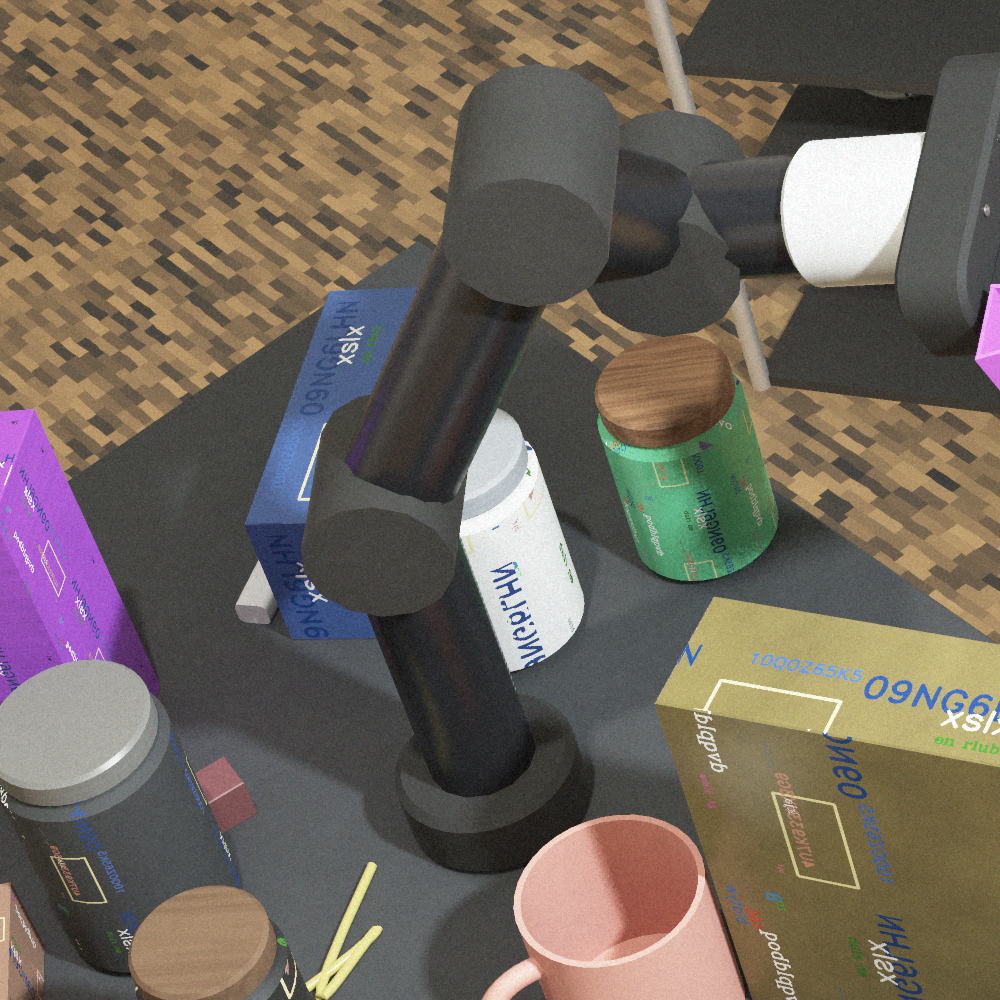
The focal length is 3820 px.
From the viewpoint of this photo, the cube at pixel column 225, row 794 is 1.80 m away.
The jar at pixel column 685, row 458 appears at a camera distance of 1.80 m.
The nearer to the camera, of the spot at pixel column 502, row 265 and the spot at pixel column 850, row 121, is the spot at pixel column 502, row 265.
From the lens, the spot at pixel column 450, row 305 is about 1.54 m away.
Looking through the camera, the spot at pixel column 661, row 90 is about 3.39 m away.
The camera is separated from the spot at pixel column 562, row 641 by 1.84 m.
Measured point to point, the cube at pixel column 225, row 794 and the jar at pixel column 685, row 458 are 0.27 m apart.
